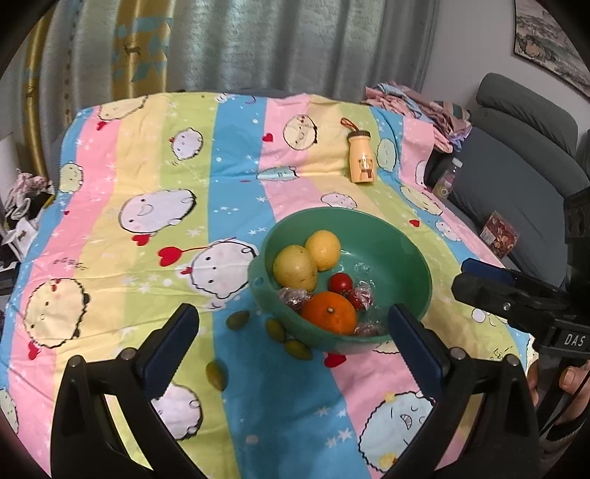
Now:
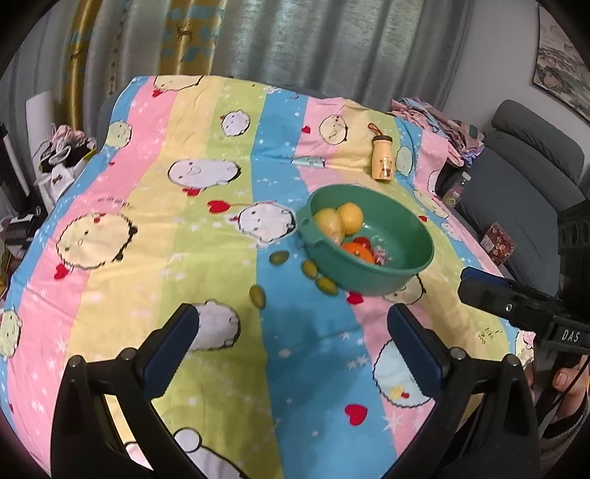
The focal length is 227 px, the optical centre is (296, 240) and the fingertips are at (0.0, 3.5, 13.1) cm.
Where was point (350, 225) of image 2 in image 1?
[324, 261]
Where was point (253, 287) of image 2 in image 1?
[210, 365]
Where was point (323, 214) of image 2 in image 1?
[288, 254]
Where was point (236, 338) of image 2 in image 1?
[199, 424]
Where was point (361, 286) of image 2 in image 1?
[339, 348]
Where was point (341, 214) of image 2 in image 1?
[311, 250]
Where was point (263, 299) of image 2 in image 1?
[223, 378]
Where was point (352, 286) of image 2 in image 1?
[329, 348]
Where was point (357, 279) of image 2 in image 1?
[333, 342]
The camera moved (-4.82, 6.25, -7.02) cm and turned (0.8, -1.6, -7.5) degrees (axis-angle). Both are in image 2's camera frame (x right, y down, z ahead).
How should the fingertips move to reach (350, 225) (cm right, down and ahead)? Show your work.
Same point in image 1: (324, 261)
Lens distortion: small
With the camera's turn undone = (324, 261) rotated by (-0.8, 1.6, 7.5) degrees = (327, 268)
Disparity in y = 268 - 225 = 43 px
Pixels from centre = 268 - 240 = 28 px
Depth = (focal length × move down - pixels from centre × move ahead) / disparity = (227 × 6.25 - 28 × (-7.02)) / 43 = (1418.75 - (-196.56)) / 43 = 1615.31 / 43 = 37.6 cm
Right of the camera ≈ 9.3 cm
Down from the camera ≈ -2.6 cm
Offset = (right, down, depth) - fingertips = (9.3, -2.6, 37.6) - (0.0, 3.5, 13.1) = (9.3, -6.1, 24.5) cm
Between the fingers? no
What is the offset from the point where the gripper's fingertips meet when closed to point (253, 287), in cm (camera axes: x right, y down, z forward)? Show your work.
Same point in image 1: (210, 365)
Lens distortion: too large to triangulate
Depth ≈ 26.2 cm
Right of the camera ≈ -5.0 cm
Down from the camera ≈ 5.6 cm
Offset = (right, down, depth) - fingertips = (-5.0, 5.6, 26.2) - (0.0, 3.5, 13.1) = (-5.0, 2.1, 13.1) cm
Between the fingers? no
